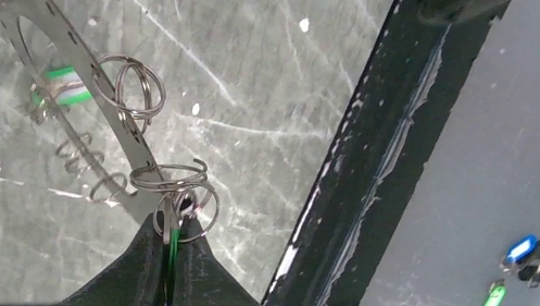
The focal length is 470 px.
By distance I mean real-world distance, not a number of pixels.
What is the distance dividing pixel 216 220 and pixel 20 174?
158 mm

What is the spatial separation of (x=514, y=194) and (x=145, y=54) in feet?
1.540

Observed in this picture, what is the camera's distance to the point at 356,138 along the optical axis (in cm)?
43.3

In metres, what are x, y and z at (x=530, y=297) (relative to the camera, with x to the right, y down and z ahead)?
(0.349, 0.197, 0.686)

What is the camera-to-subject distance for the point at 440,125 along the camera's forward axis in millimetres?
480

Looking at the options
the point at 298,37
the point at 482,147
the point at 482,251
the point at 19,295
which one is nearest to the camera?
the point at 19,295

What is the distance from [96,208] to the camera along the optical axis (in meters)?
0.324

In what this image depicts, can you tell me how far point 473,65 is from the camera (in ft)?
1.567

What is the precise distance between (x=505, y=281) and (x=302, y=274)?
0.330 metres

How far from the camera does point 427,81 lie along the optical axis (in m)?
0.452

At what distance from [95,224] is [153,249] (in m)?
0.245

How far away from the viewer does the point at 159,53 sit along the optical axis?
316mm

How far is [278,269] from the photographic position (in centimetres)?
43.5

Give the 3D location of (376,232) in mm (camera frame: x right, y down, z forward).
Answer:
(103, 79, 481)

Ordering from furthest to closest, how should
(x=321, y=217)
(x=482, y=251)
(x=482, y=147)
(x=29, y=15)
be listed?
(x=482, y=251), (x=482, y=147), (x=321, y=217), (x=29, y=15)

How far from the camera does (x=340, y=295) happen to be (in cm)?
48.2

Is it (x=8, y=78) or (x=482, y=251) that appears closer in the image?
(x=8, y=78)

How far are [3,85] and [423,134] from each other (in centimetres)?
36.7

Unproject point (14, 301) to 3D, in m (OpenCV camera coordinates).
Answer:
(-0.184, 0.107, 0.311)

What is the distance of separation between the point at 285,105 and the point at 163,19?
0.121m

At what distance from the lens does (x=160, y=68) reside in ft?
1.047

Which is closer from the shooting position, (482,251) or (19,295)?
(19,295)

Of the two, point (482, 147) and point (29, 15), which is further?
point (482, 147)
